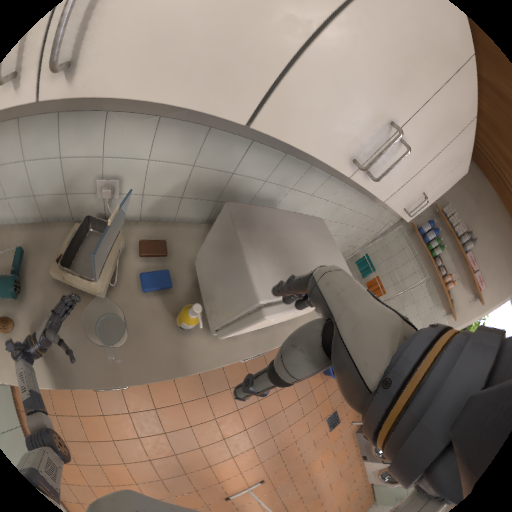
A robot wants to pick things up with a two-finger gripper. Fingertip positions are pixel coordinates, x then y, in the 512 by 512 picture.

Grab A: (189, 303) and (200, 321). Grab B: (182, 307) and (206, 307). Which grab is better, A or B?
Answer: B

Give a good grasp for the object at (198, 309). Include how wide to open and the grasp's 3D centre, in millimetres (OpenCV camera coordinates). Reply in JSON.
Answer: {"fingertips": [[184, 311], [204, 313]], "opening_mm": 57, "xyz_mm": [-164, 152, 486]}

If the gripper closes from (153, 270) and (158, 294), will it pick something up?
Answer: Yes

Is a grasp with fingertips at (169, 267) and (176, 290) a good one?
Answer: No

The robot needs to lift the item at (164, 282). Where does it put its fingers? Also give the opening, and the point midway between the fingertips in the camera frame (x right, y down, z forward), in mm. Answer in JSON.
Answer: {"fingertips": [[155, 270], [158, 293]], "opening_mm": 89, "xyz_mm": [-339, 88, 598]}

